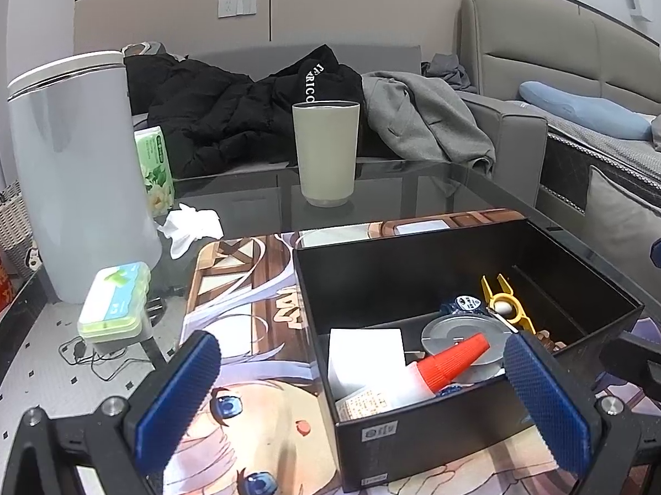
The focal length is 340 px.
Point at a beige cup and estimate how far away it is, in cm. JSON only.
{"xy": [326, 127], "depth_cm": 38.4}
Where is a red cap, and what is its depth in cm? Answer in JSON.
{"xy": [440, 368], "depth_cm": 15.0}
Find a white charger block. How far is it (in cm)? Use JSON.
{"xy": [360, 356], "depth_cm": 17.9}
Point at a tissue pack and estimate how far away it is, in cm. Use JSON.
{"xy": [151, 144], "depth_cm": 36.0}
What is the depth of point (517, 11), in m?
1.259
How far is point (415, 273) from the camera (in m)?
0.224
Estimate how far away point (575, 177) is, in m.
0.920
